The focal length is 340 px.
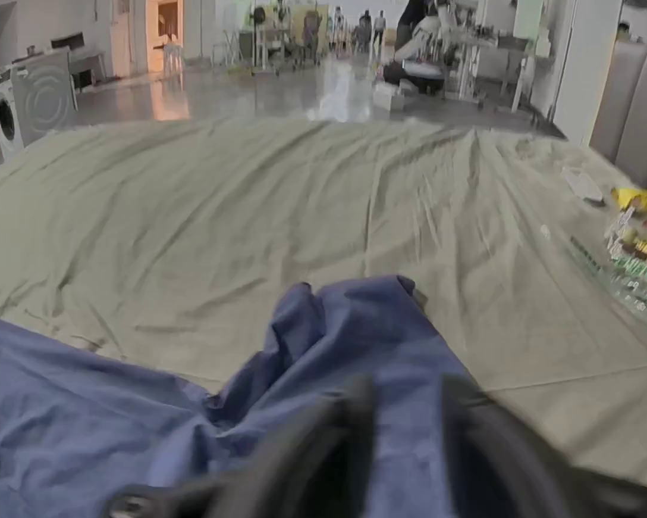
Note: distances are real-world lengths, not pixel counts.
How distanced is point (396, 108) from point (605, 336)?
3.013m

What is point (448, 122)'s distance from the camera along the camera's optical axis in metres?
2.631

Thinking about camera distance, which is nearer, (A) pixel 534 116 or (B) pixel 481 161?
(B) pixel 481 161

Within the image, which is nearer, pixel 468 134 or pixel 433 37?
pixel 468 134

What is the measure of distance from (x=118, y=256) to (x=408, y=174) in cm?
48.7

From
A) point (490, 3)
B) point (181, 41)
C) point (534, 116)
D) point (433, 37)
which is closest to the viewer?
point (534, 116)

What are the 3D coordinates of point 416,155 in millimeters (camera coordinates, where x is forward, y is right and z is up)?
(646, 184, 212)

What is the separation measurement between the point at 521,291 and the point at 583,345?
0.299ft

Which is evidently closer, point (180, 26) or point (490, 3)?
point (490, 3)

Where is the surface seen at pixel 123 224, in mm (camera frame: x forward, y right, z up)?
(510, -336, 49)

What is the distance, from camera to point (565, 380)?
0.222 metres

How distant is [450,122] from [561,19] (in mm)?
1813

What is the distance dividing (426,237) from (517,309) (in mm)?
154

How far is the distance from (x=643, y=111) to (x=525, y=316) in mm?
697

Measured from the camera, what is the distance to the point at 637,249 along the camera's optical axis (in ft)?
0.977

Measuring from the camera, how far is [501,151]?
64.9cm

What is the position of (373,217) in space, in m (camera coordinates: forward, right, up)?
(0.462, 0.069, 0.057)

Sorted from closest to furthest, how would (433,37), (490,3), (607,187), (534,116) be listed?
(607,187) → (534,116) → (433,37) → (490,3)

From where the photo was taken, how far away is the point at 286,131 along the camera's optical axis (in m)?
0.836

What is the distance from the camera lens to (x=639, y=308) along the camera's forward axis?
0.254m

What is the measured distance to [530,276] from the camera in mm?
328

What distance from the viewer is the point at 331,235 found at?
0.434 metres

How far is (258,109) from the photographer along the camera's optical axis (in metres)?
3.452
